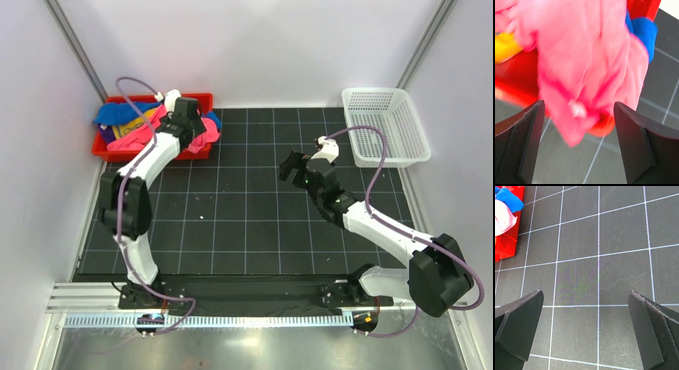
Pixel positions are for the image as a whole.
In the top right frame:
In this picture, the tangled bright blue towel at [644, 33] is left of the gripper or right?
right
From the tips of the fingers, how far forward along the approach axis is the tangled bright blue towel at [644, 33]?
126 millimeters
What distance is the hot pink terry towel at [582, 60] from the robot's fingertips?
80 millimeters
